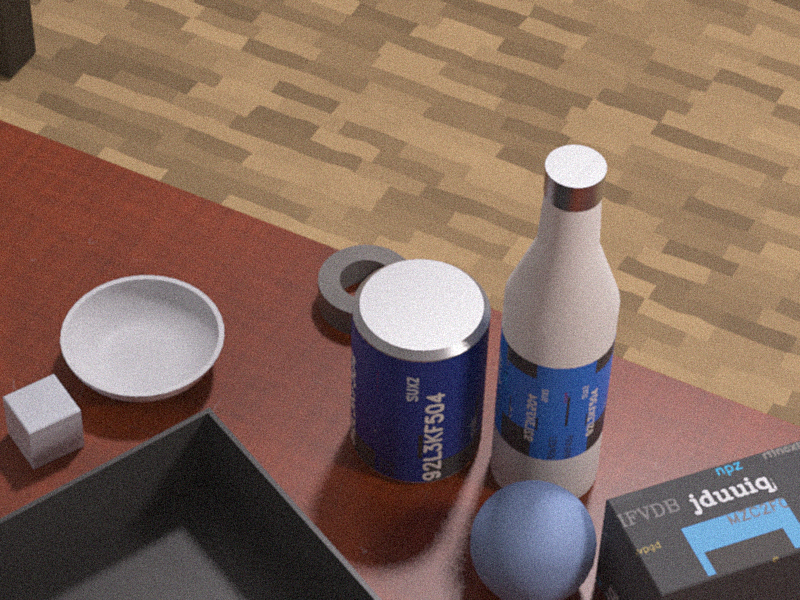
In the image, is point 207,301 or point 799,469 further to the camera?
point 207,301

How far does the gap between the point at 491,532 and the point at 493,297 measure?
112.8 centimetres

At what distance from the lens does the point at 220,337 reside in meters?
1.35

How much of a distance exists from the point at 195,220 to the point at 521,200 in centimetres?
102.0

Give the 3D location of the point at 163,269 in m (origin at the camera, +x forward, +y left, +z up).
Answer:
(1.420, 0.142, 0.018)

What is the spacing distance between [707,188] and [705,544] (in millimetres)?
1288

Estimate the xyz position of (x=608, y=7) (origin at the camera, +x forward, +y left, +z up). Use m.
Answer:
(2.651, -0.234, 0.329)

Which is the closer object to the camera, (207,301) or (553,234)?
(553,234)

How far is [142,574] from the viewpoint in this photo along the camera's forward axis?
1262 mm

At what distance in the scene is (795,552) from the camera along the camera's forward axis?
1.20m

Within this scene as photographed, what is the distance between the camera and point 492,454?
1.31m

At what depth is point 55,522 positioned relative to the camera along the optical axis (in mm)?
1237

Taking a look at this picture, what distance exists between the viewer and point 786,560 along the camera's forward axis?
120.0 centimetres

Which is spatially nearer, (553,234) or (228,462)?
(553,234)

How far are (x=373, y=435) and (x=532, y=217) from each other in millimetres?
1150

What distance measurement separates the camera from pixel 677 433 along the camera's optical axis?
1342 mm

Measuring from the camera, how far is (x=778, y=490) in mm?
1225

